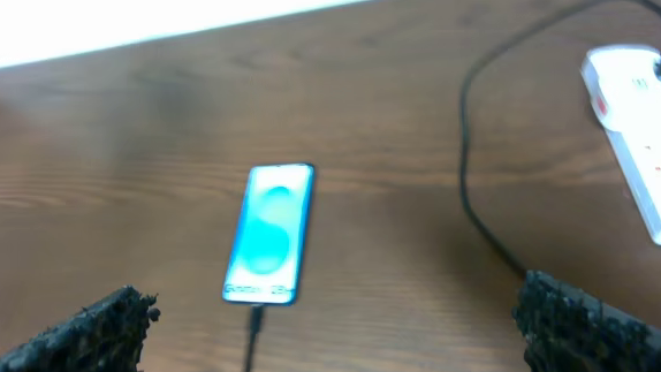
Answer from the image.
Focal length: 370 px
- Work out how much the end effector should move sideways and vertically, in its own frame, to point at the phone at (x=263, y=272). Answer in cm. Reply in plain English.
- The in-plane displacement from the gripper axis to the phone at (x=263, y=272) amounts to 5.8cm to the left and 16.6cm down.
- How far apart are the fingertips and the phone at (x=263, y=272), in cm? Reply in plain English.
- The straight-line distance between the gripper tips and the phone is 28.7cm.
